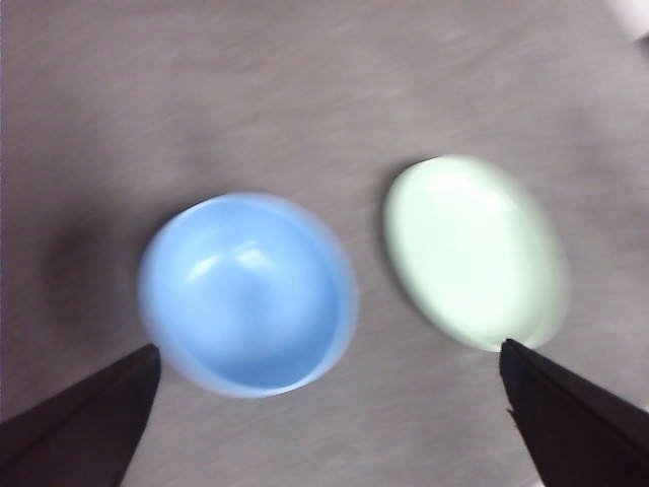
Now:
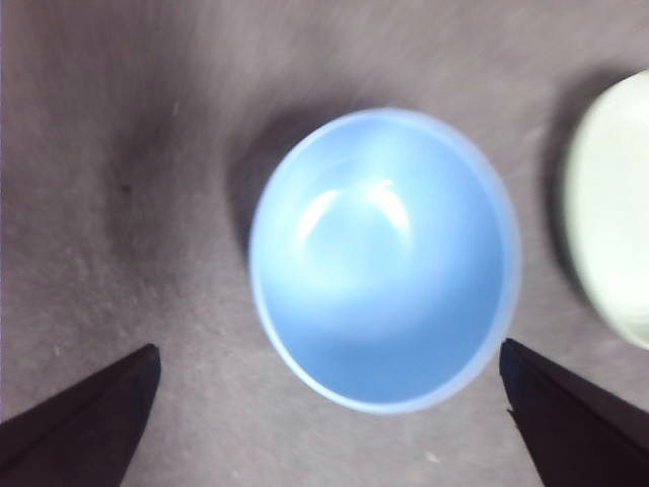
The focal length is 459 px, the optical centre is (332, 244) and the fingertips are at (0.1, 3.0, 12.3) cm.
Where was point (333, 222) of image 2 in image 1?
[215, 279]
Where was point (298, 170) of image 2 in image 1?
[179, 243]
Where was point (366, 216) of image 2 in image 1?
[240, 272]
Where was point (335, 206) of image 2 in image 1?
[215, 267]
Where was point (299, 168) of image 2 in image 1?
[179, 241]
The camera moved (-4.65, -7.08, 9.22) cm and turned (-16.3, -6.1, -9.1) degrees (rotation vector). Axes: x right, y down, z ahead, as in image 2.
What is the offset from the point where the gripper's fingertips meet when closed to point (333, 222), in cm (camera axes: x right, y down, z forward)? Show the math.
In image 1: (215, 279)
Lens distortion: small
With the camera's turn undone = (215, 279) rotated by (16.3, 6.1, 9.1) degrees = (270, 133)
Parallax in y = 133 - 222 = -89 px
Pixels from centre = 133 - 244 = -111 px
Depth = (focal length × move down - pixels from centre × move ahead) / parallax = (459 × (-7.08) - (-111) × 9.22) / (-89) = (-3249.72 - (-1023.42)) / (-89) = -2226.3 / (-89) = 25.0 cm
Right of the camera = (x - centre x) × depth / focal length = (333 - 332) × 25.0 / 459 = 0.1 cm
Down from the camera = (y - centre y) × depth / focal length = (222 - 244) × 25.0 / 459 = -1.2 cm
Offset = (right, down, depth) - fingertips = (0.1, -1.2, 25.0) - (0.1, 3.0, 12.3) = (0.0, -4.2, 12.7) cm
Would closing now pinch that exact spot? no
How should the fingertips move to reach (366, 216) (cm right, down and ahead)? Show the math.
In image 1: (240, 272)
Lens distortion: small
With the camera's turn undone = (240, 272) rotated by (16.3, 6.1, 9.1) degrees = (295, 129)
Parallax in y = 129 - 216 = -87 px
Pixels from centre = 129 - 244 = -115 px
Depth = (focal length × move down - pixels from centre × move ahead) / parallax = (459 × (-7.08) - (-115) × 9.22) / (-87) = (-3249.72 - (-1060.3)) / (-87) = -2189.42 / (-87) = 25.2 cm
Right of the camera = (x - centre x) × depth / focal length = (366 - 332) × 25.2 / 459 = 1.9 cm
Down from the camera = (y - centre y) × depth / focal length = (216 - 244) × 25.2 / 459 = -1.5 cm
Offset = (right, down, depth) - fingertips = (1.9, -1.5, 25.2) - (0.1, 3.0, 12.3) = (1.8, -4.5, 12.9) cm
Would closing now pinch that exact spot? no
